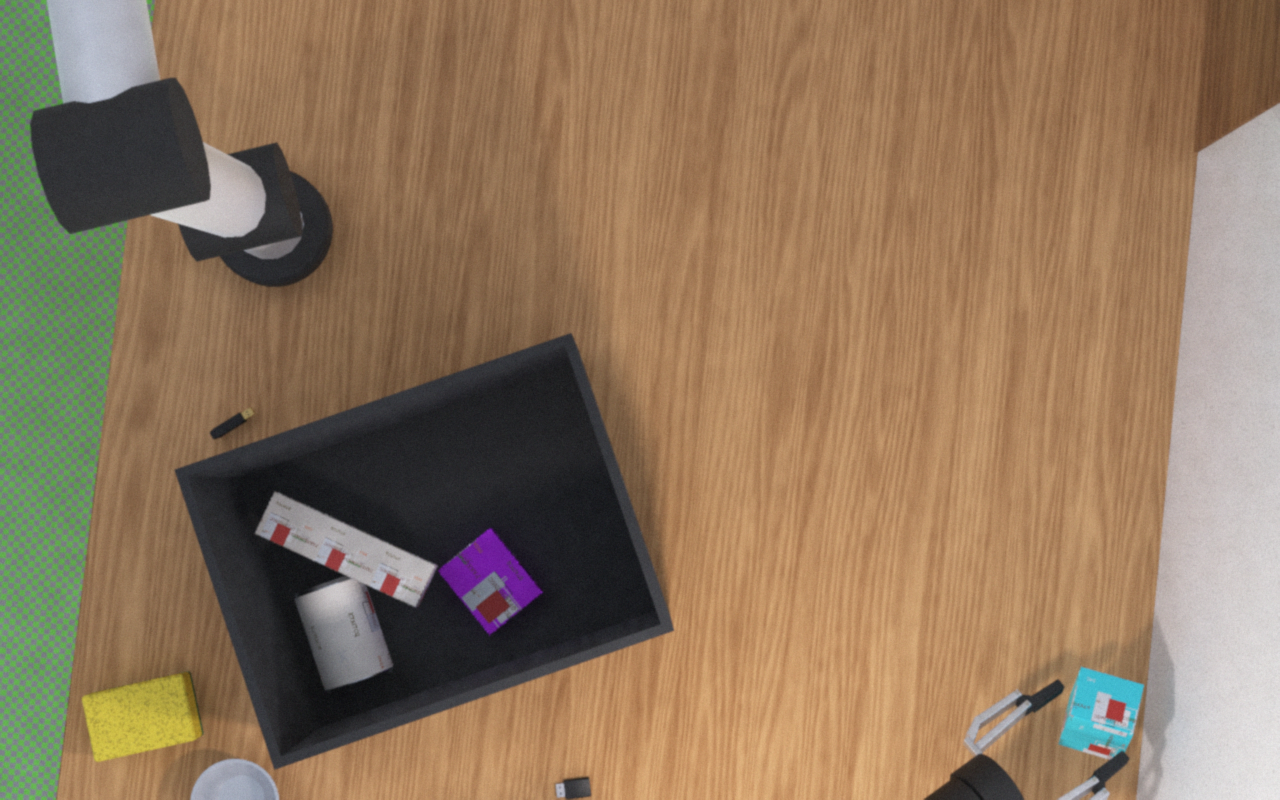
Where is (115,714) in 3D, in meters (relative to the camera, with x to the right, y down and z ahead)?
(-0.547, 0.328, 1.928)

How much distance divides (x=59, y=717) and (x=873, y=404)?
4.211 ft

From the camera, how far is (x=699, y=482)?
6.491ft

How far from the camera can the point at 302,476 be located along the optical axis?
1975 mm

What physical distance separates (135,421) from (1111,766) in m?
1.07

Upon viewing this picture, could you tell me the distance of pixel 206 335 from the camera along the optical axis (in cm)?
198.6

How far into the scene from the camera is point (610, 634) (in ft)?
6.06

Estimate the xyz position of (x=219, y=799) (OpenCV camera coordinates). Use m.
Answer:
(-0.445, 0.423, 1.957)

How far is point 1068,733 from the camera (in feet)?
6.11

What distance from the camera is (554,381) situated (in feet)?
6.50

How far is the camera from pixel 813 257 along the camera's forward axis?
6.531ft

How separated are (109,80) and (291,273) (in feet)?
2.01

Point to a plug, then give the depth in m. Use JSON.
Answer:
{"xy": [231, 423], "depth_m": 1.968}

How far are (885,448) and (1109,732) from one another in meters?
0.38

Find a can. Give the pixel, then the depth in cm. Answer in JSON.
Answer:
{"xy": [343, 633], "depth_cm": 189.4}

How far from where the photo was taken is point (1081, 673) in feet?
6.08
